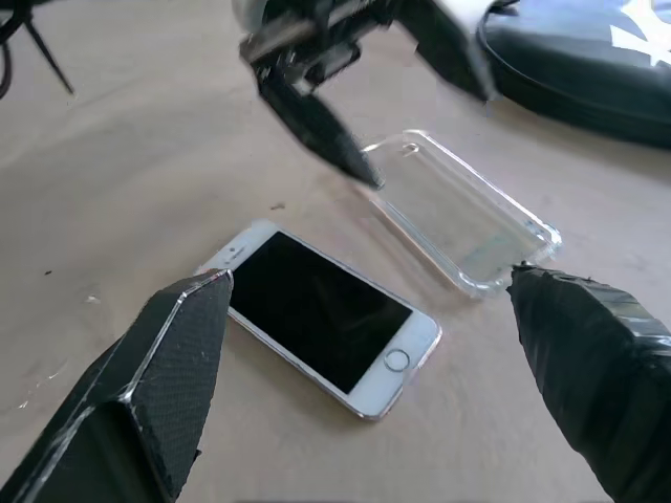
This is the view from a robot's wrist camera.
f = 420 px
How far apart are the white smartphone at pixel column 354, row 337 and the case at pixel column 455, row 219 in real space, point to point?
Answer:
roughly 3.8 inches
which is deeper the white smartphone at pixel column 354, row 337 or the case at pixel column 455, row 219
Answer:
The case is farther.
how wide would u say the white smartphone at pixel column 354, row 337 is
Answer:
That'd be about 2.2 inches.
